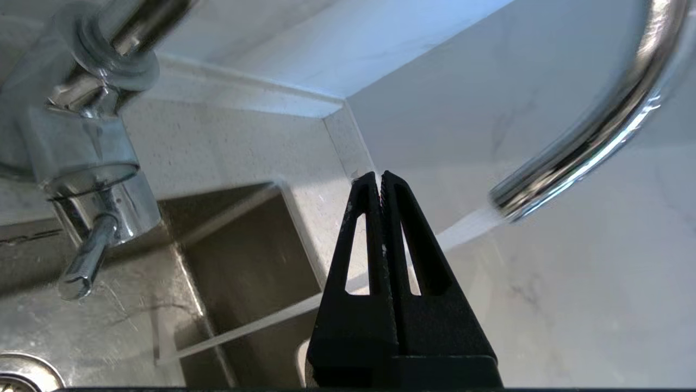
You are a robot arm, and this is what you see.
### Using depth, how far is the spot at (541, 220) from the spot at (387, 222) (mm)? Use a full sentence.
As the crow flies, the spot at (541, 220) to the spot at (387, 222) is 460 mm.

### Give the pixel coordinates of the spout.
(593, 136)

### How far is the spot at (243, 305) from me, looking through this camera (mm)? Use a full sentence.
The z-distance from the camera to the spot at (243, 305) is 490 mm.

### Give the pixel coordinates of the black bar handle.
I can't see the black bar handle here.

